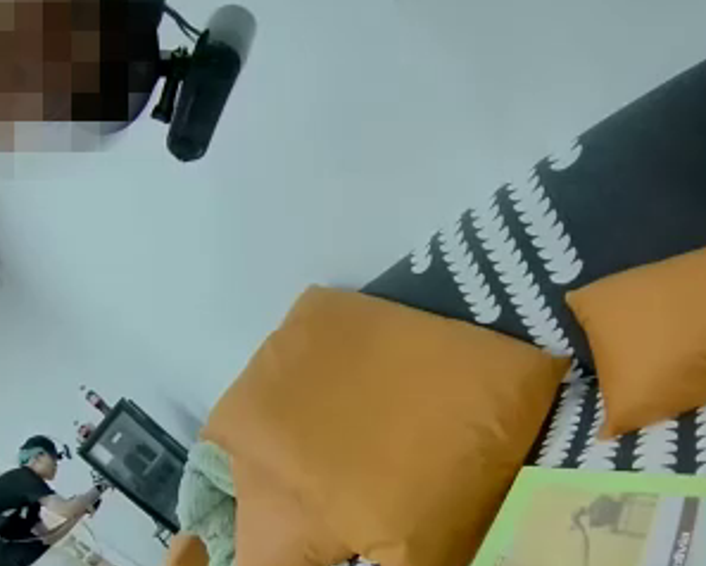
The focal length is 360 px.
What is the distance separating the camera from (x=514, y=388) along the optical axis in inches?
16.98

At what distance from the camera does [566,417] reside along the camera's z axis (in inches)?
16.83

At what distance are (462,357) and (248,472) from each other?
1.515ft

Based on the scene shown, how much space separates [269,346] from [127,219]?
0.779 m

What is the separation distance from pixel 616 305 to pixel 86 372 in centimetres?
289.7

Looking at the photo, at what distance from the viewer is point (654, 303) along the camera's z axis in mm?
318

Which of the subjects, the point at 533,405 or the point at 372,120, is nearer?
the point at 533,405

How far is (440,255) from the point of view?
57.5 centimetres

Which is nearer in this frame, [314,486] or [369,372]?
[314,486]

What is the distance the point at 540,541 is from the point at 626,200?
0.392 metres

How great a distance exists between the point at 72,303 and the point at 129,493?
1.147m

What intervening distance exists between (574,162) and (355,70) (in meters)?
0.337

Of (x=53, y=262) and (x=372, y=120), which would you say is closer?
(x=372, y=120)

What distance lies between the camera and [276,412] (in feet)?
1.749

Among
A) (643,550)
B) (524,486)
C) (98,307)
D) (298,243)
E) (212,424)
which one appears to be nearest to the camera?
(643,550)

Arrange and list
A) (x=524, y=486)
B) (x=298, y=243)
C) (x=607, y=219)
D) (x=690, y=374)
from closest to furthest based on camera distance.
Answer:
(x=690, y=374) → (x=524, y=486) → (x=607, y=219) → (x=298, y=243)

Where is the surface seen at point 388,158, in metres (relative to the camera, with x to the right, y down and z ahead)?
(0.055, -0.201, 0.596)

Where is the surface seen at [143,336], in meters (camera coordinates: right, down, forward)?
(-0.927, 0.192, 1.480)

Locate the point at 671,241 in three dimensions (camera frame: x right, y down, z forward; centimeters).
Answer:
(35.3, -7.2, 34.1)

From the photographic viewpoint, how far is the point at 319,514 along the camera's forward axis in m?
0.405

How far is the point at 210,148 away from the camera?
773 millimetres

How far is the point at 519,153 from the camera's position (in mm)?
489

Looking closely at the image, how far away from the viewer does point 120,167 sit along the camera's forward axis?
0.963 meters
